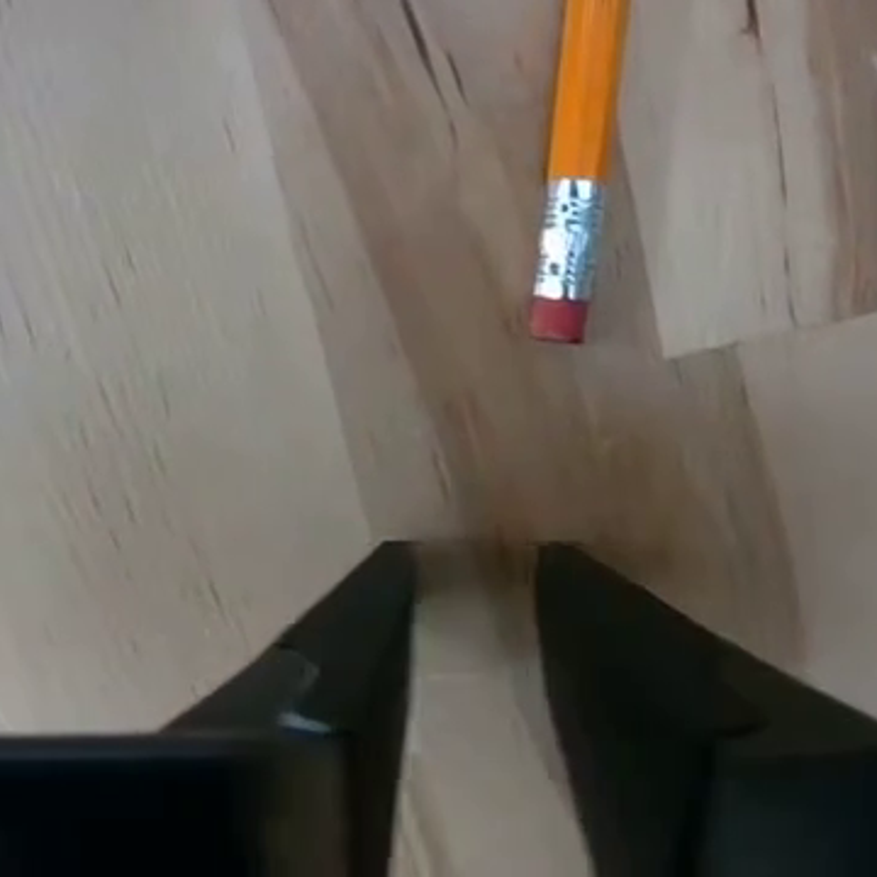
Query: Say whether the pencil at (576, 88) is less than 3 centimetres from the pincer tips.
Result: no
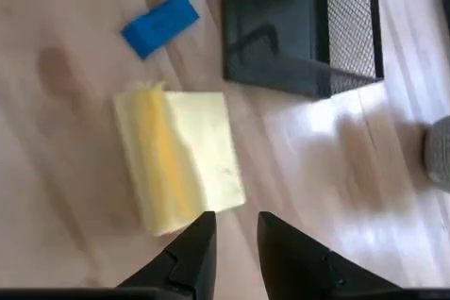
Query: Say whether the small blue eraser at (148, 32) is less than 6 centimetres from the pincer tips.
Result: no
